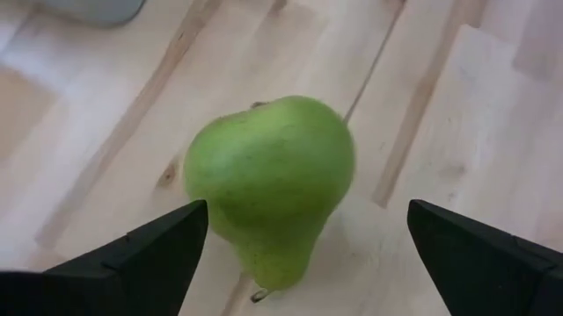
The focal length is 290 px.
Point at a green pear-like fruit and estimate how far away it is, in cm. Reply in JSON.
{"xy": [268, 166], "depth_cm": 10.7}
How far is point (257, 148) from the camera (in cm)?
10.8
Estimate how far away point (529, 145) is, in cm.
18.7
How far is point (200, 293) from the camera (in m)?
0.158
